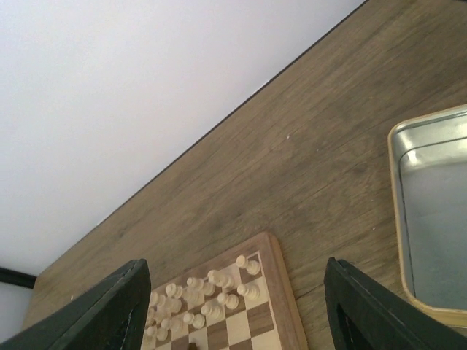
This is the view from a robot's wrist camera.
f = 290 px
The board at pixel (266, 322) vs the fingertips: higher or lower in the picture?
lower
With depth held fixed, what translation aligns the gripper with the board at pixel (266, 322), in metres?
right 0.034 meters, down 0.203 meters
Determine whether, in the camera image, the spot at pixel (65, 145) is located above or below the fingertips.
above
